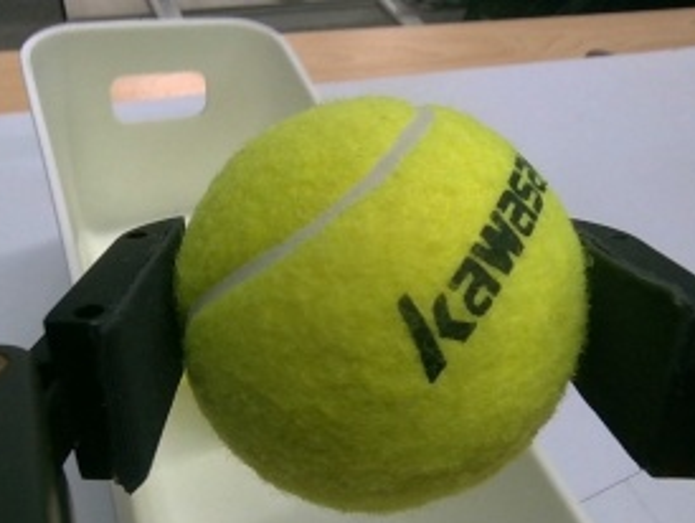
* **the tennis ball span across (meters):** 0.065
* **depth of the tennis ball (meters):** 0.073
